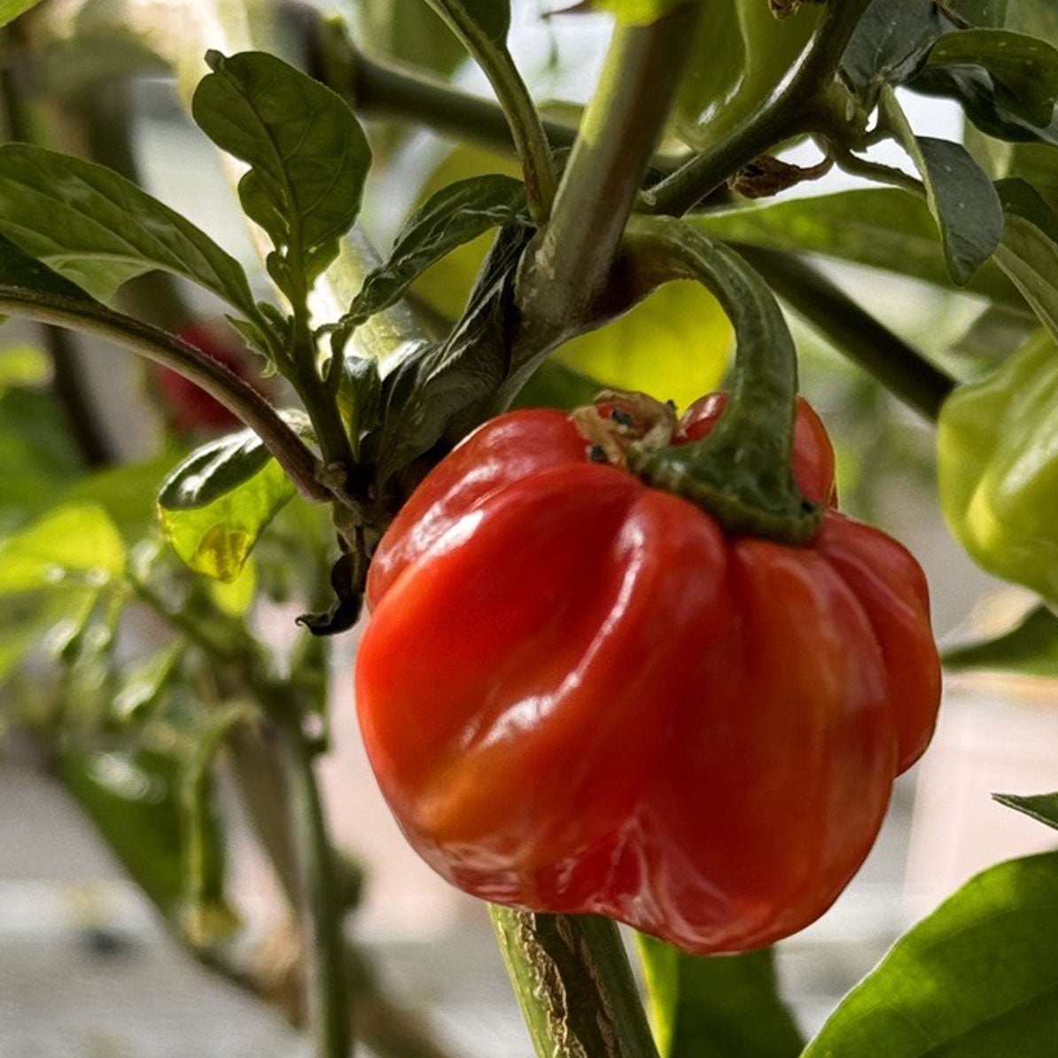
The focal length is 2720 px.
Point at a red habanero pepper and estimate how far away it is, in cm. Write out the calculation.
Position in the image: (637, 688)
Edge pixels: (369, 599), (897, 773)
Size in the image = sqrt((897 - 369)^2 + (773 - 599)^2) = 556 px
True size: about 4.6 cm
Distance from the camera = focal length * true size / size in the image = 2720 * 4.6 / 556 = 22.5 cm
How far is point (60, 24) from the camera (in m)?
0.396
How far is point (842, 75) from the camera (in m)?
0.232
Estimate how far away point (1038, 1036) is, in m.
0.295
